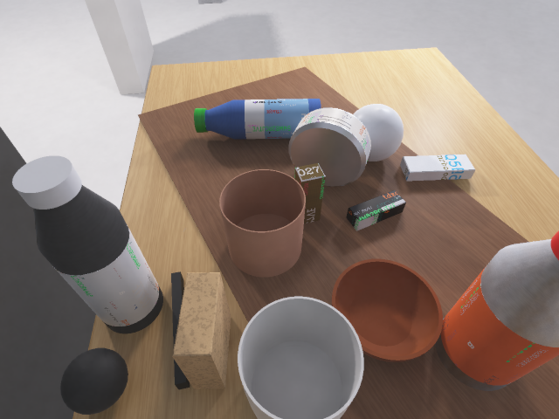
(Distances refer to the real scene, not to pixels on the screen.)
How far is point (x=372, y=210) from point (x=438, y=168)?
10.9 centimeters
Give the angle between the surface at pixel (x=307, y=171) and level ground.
0 deg
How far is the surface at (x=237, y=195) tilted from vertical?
0 deg
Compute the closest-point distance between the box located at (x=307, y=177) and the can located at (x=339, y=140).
3.3 centimeters
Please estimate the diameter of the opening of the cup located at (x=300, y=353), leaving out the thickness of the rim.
7.2 centimeters
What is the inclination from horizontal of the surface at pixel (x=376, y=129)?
48 deg
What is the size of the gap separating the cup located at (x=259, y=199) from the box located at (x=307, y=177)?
0.6 centimeters
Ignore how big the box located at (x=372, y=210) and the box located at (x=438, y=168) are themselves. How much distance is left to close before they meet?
3.9 centimeters
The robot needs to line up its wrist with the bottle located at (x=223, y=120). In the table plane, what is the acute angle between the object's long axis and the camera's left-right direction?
1 deg
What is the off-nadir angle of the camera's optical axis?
41 deg
